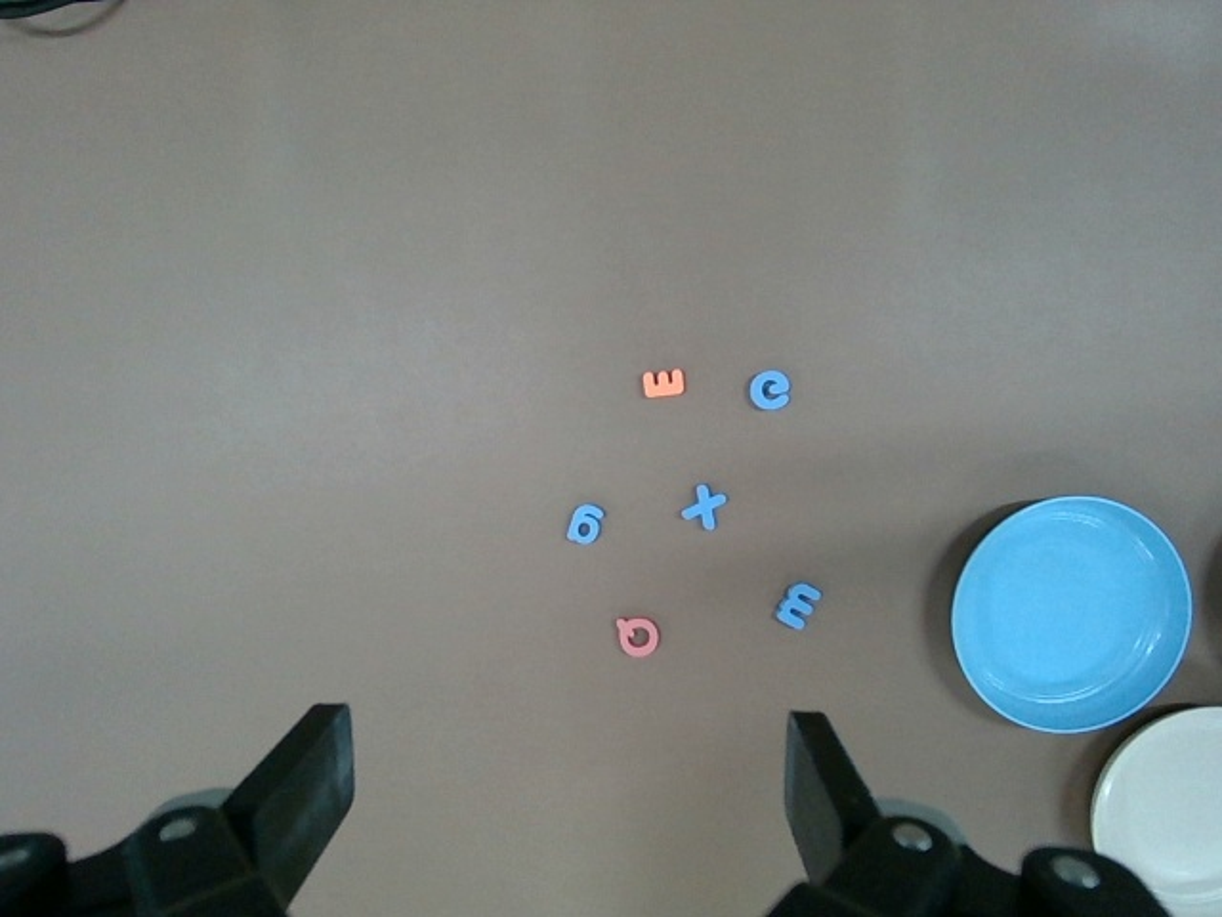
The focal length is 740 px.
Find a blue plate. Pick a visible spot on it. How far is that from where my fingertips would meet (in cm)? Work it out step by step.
Where the fingertips would meet: at (570, 746), depth ≈ 16.4 cm
Blue plate: at (1072, 616), depth ≈ 62.3 cm
Forward = object depth - fingertip depth = 62.3 - 16.4 = 45.9 cm
Right of the fingertips ≈ 39.6 cm
Down from the fingertips ≈ 6.4 cm
Straight-line distance = √(forward² + right² + down²) = √(45.9² + 39.6² + 6.4²) = 61.0 cm
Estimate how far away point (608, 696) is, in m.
0.630
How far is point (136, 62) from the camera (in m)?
0.589
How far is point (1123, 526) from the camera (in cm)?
60.8
